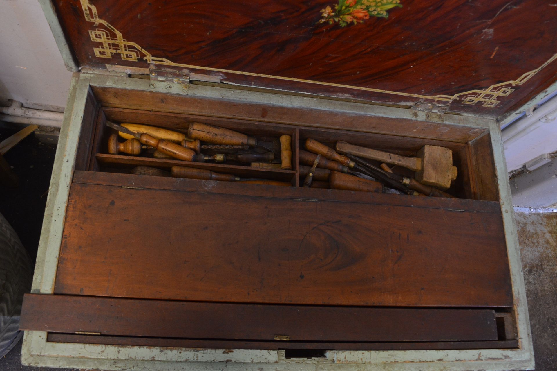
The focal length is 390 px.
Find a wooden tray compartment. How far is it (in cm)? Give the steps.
Pixel: (279, 225)
Opposite edges: (69, 209), (503, 245)
Size in pixels = √((503 − 69)² + (245 − 209)²) = 435 px
Physical size ≈ 84.6 cm
Distance from the camera = focal length × physical size ÷ size in pixels = 390 × 84.6 ÷ 435 = 75.8 cm
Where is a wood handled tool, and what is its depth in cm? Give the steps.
Pixel: (423, 164)
Opposite edges: (336, 145), (457, 172)
Size in pixels = √((457 − 336)² + (172 − 145)²) = 124 px
Physical size ≈ 29.3 cm
Distance from the camera = focal length × physical size ÷ size in pixels = 390 × 29.3 ÷ 124 = 92.2 cm
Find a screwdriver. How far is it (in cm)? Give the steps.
Pixel: (160, 144)
Opposite edges: (106, 123), (202, 160)
Size in pixels = √((202 − 106)² + (160 − 123)²) = 103 px
Physical size ≈ 21.7 cm
Distance from the camera = focal length × physical size ÷ size in pixels = 390 × 21.7 ÷ 103 = 82.2 cm
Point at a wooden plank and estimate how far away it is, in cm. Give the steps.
Pixel: (250, 321)
Opposite edges: (23, 314), (494, 327)
Size in pixels = √((494 − 23)² + (327 − 314)²) = 471 px
Physical size ≈ 85.1 cm
Distance from the camera = focal length × physical size ÷ size in pixels = 390 × 85.1 ÷ 471 = 70.5 cm
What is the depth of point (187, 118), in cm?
86.0
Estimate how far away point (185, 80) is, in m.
0.79
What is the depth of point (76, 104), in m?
0.76
